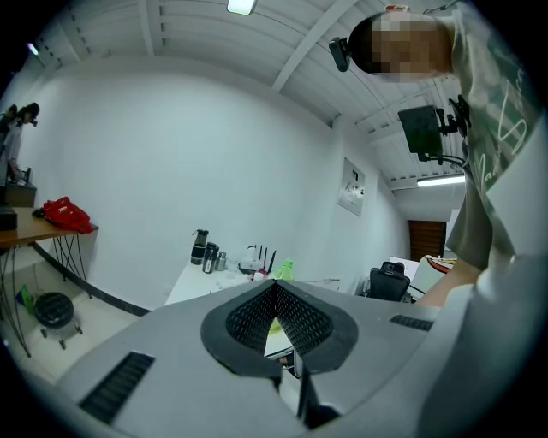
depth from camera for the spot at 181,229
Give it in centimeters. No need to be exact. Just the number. 90
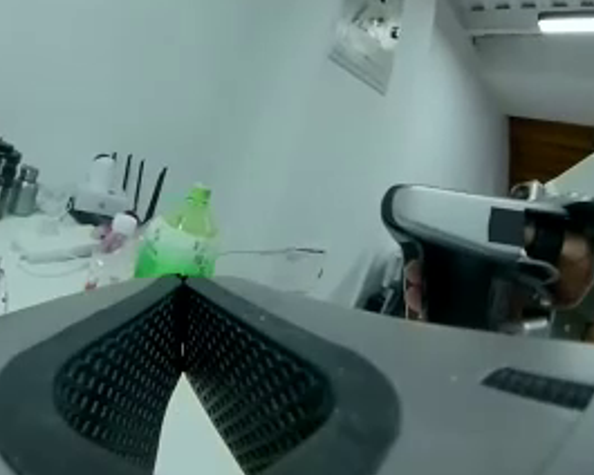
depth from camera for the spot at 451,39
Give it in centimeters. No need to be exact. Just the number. 262
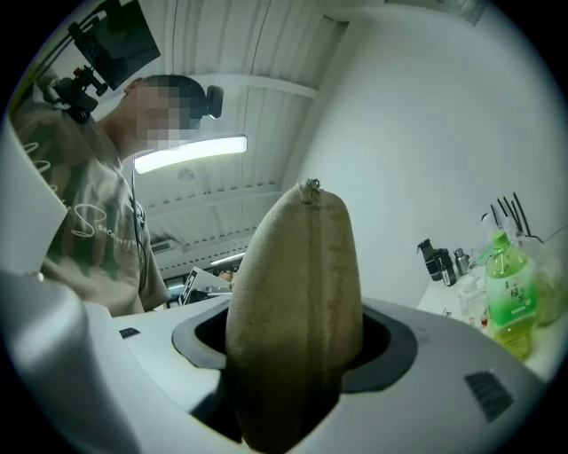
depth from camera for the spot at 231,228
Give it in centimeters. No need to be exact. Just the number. 338
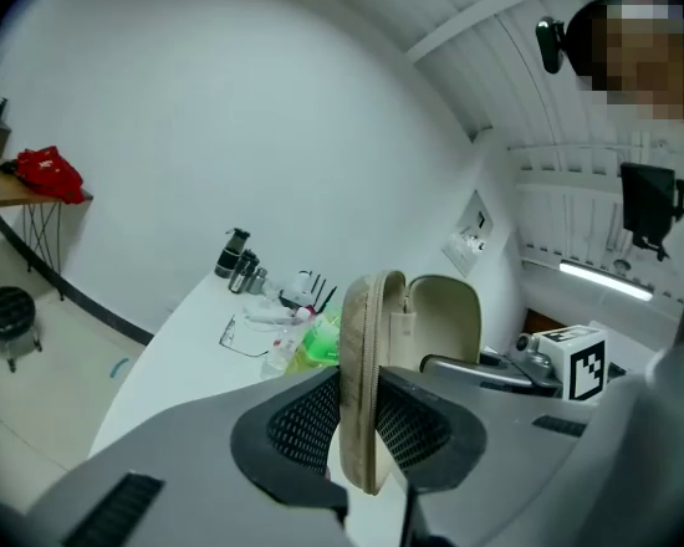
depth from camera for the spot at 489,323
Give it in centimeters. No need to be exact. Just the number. 243
